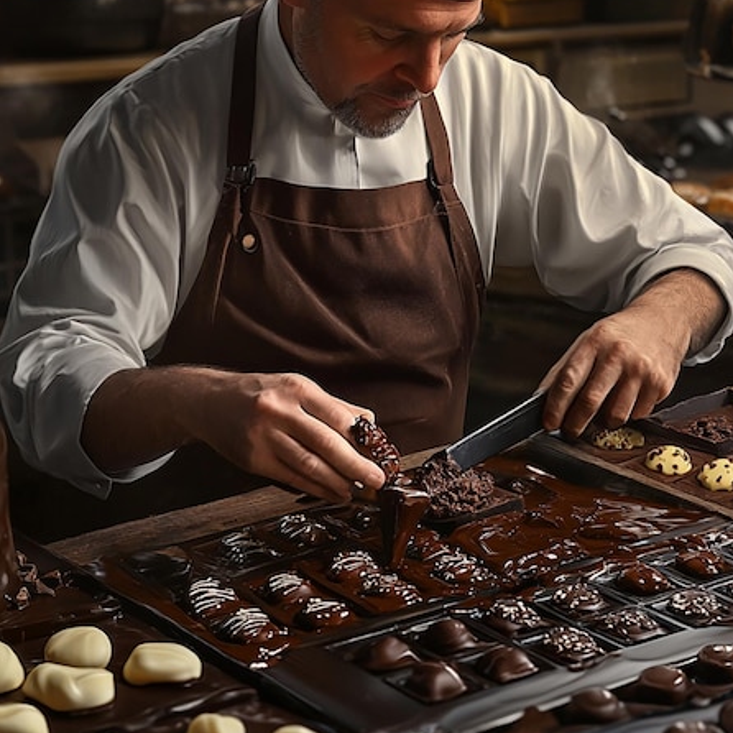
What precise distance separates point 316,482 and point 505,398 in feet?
7.86

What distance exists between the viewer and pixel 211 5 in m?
5.07

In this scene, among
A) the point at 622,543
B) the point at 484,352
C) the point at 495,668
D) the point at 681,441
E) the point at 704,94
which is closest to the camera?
the point at 495,668

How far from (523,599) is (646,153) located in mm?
3261

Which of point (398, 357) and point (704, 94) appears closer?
point (398, 357)

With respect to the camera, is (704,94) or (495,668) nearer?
(495,668)

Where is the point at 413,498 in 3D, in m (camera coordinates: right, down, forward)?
(0.06, 0.18, 2.38)

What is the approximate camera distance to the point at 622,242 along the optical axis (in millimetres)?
3378

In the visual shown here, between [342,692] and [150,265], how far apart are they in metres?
1.15

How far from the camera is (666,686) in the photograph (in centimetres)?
202

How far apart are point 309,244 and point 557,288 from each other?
67cm

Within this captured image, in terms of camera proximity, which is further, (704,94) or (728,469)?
(704,94)

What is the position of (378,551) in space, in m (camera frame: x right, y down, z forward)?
(0.02, 0.26, 2.45)

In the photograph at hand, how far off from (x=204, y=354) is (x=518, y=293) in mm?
1579

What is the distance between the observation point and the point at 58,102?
16.6ft

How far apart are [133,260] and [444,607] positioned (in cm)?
96

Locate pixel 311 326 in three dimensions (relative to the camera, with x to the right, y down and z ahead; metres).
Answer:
(-0.10, -0.07, 3.06)

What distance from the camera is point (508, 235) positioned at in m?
3.46

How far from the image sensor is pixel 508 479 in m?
2.75

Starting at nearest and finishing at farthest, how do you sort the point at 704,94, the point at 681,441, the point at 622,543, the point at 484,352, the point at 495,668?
the point at 495,668, the point at 622,543, the point at 681,441, the point at 484,352, the point at 704,94

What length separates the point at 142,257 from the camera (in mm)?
2940

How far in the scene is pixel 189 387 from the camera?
249 centimetres

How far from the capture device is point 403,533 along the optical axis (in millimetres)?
2393
